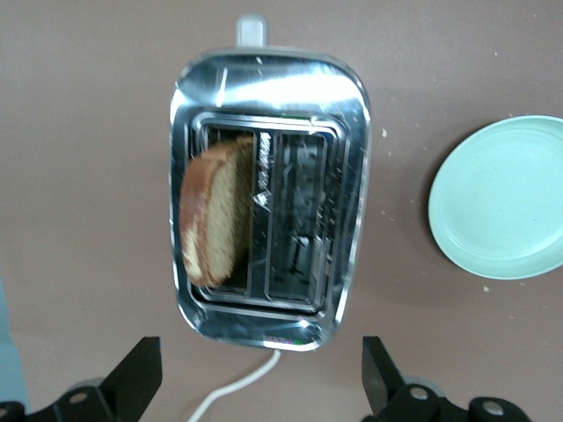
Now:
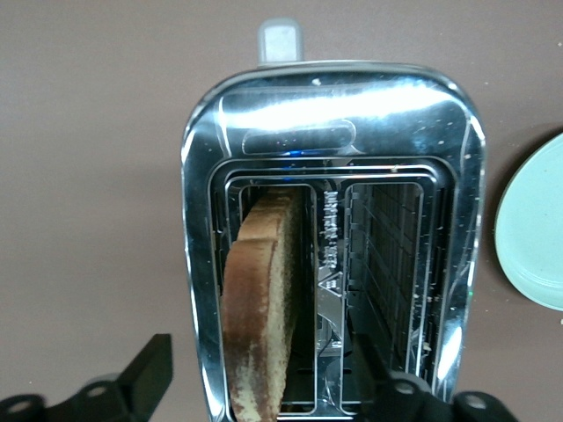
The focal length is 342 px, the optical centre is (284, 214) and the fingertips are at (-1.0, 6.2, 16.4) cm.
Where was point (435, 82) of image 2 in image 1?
[335, 67]
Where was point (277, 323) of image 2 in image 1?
[222, 219]
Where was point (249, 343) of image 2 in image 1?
[193, 214]
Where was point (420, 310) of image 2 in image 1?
[323, 227]
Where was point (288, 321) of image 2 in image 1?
[239, 233]
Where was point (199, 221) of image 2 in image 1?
[179, 147]
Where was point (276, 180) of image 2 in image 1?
[232, 125]
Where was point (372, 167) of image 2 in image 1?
[295, 122]
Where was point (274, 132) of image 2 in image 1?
[231, 91]
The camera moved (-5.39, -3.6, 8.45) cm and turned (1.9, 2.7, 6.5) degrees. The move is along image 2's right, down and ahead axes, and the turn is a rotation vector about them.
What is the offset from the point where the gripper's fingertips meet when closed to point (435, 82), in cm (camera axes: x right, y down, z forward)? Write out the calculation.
Same point in image 1: (335, 67)
Lens distortion: small
Corrected for the turn = (335, 67) rotated by (-1.9, -2.7, -6.5) degrees = (302, 77)
Shift in x = 302 - 435 = -133 px
Pixels from centre = 302 - 284 = 18 px
Depth = (focal length * move right - pixels from centre * move ahead) / shift = (342 * (-5.39) - 18 * 8.45) / (-133) = (-1843.38 - 152.1) / (-133) = -1995.48 / (-133) = 15.0 cm
Right of the camera = (x - centre x) * depth / focal length = (435 - 284) * 15.0 / 342 = 6.6 cm
Down from the camera = (y - centre y) * depth / focal length = (82 - 214) * 15.0 / 342 = -5.8 cm
Offset = (right, down, depth) - fingertips = (6.6, -5.8, 15.0) - (-1.0, 6.2, 16.4) = (7.6, -12.0, -1.4) cm
Between the fingers? no
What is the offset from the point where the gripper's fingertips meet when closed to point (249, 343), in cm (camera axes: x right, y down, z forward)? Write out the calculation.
Same point in image 1: (193, 214)
Lens distortion: small
Corrected for the turn = (193, 214) rotated by (-1.9, -2.7, -6.5) degrees = (177, 237)
Shift in y = 237 - 343 = -106 px
Pixels from centre = 237 - 214 = 23 px
Depth = (focal length * move down - pixels from centre * move ahead) / shift = (342 * (-3.6) - 23 * 8.45) / (-106) = (-1231.2 - 194.35) / (-106) = -1425.55 / (-106) = 13.4 cm
Right of the camera = (x - centre x) * depth / focal length = (249 - 284) * 13.4 / 342 = -1.4 cm
Down from the camera = (y - centre y) * depth / focal length = (343 - 214) * 13.4 / 342 = 5.1 cm
Offset = (right, down, depth) - fingertips = (-1.4, 5.1, 13.4) - (-1.0, 6.2, 16.4) = (-0.4, -1.1, -3.0) cm
Between the fingers? maybe
